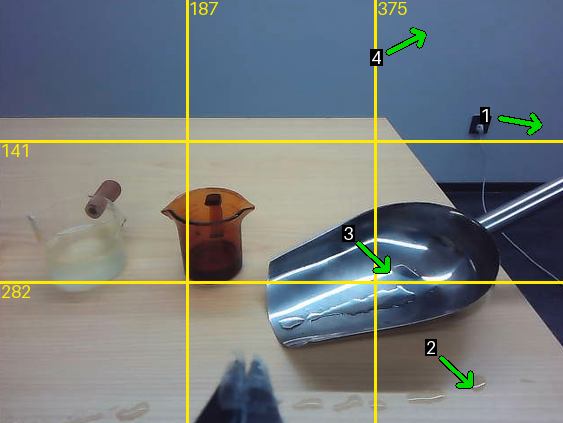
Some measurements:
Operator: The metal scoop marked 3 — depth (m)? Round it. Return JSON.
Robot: {"estimate_m": 0.3}
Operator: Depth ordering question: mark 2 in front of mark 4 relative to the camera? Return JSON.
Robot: {"estimate": true}
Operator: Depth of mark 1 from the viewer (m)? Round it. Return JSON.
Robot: {"estimate_m": 1.8}
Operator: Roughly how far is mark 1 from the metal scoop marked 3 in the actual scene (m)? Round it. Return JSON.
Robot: {"estimate_m": 1.9}
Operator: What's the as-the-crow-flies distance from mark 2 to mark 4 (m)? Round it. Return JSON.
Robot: {"estimate_m": 1.6}
